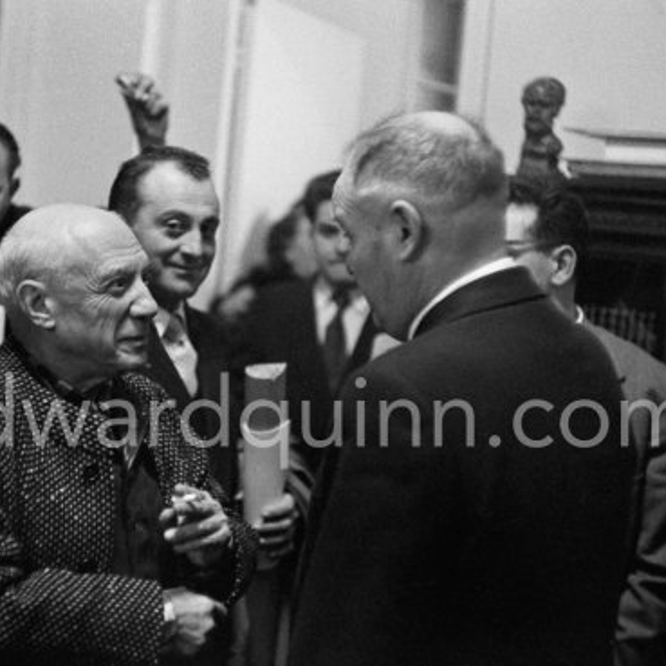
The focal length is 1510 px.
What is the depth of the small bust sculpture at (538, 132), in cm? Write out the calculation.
Endpoints: (544, 76), (539, 175)
Actual size: about 32.1 cm
Size in the image = sqrt((544 - 539)^2 + (175 - 76)^2) = 99 px
Depth = focal length * actual size / size in the image = 1510 * 32.1 / 99 = 489.6 cm
